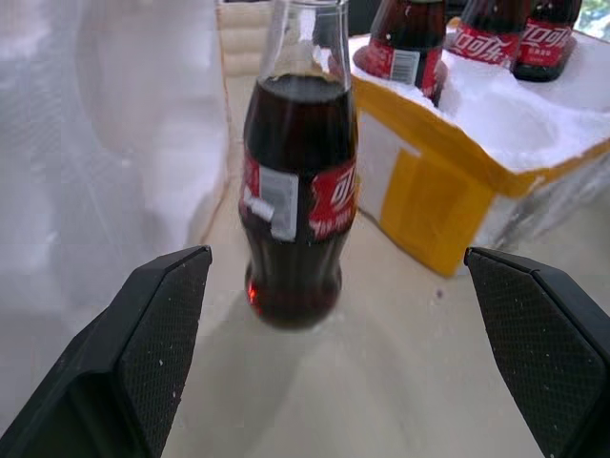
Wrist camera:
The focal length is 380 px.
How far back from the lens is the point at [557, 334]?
Approx. 67 mm.

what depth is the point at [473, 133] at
Approx. 231 mm.

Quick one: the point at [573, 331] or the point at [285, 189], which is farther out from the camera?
The point at [285, 189].

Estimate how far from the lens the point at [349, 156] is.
Approx. 161 mm.

